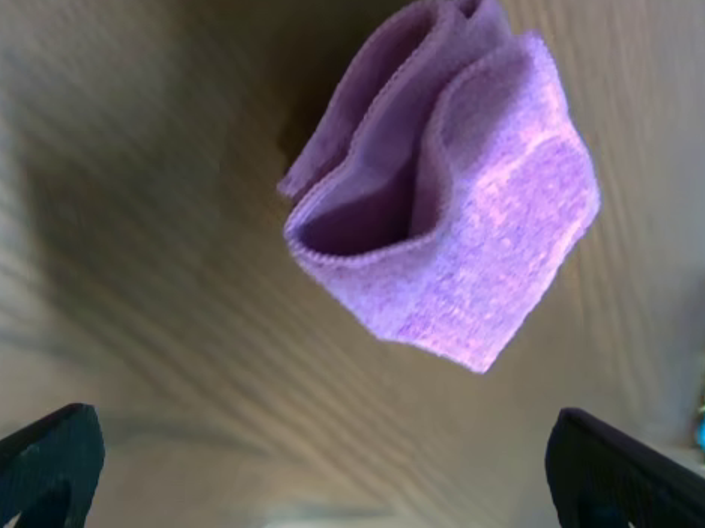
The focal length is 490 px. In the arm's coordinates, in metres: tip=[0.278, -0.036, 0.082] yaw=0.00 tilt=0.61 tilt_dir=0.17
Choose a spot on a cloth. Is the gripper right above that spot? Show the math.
Cloth: at (438, 182)
Where the gripper would land: (156, 271)
Error right in the image ≈ 0.072 m
Error up in the image ≈ 0.034 m
Image right, in the arm's axes = (cos(yaw), sin(yaw)) = (cos(0.00), sin(0.00)) = (1.000, 0.000)
Image up, in the arm's axes = (-sin(yaw), cos(yaw)) = (0.000, 1.000)
Move = error right × image right + error up × image up = 0.072 × (1.000, 0.000) + 0.034 × (0.000, 1.000) = (0.072, 0.034) m
Goal = tip + move = (0.278, -0.036) + (0.072, 0.034) = (0.350, -0.002) m
Distance to move = √(0.072² + 0.034²) = 0.080 m
Lined up (within 0.02 m)? 0.080 ≥ 0.02, so no
